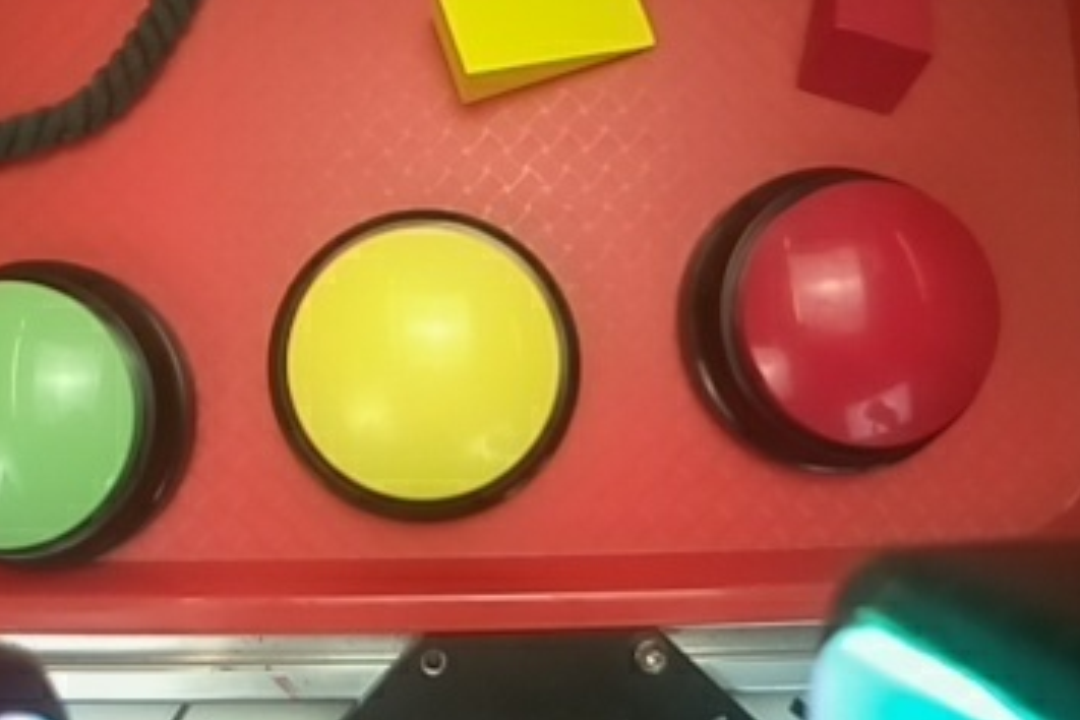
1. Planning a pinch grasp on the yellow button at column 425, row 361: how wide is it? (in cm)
Looks like 7.9 centimeters.
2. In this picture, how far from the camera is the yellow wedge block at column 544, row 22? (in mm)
Around 286 millimeters.
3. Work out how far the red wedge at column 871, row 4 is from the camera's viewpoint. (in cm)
Depth: 28.3 centimeters.
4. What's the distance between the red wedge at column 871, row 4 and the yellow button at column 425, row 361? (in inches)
Roughly 6.4 inches in a straight line.
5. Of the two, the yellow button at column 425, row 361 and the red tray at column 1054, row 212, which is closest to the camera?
Going with the yellow button.
